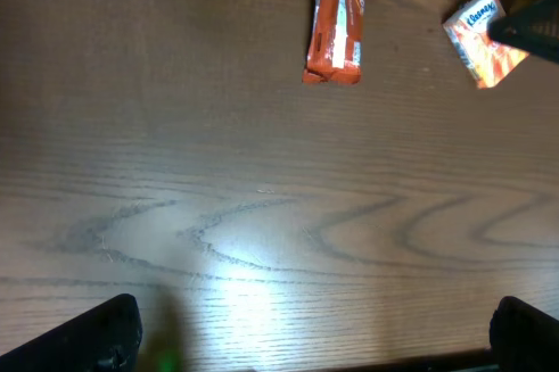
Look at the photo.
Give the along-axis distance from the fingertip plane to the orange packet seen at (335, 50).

25.5 cm

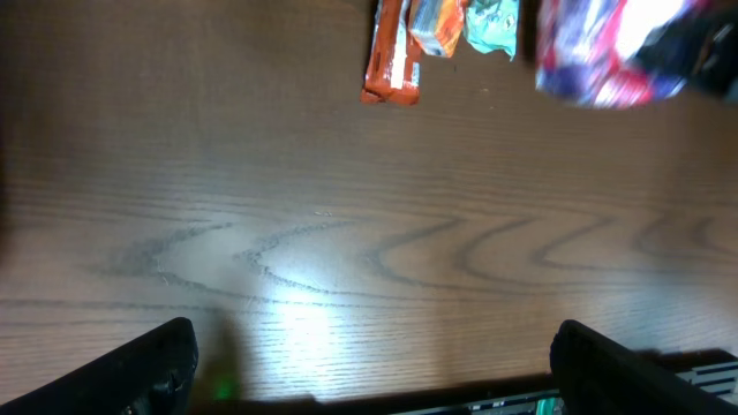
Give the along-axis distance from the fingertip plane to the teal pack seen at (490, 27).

26.3 cm

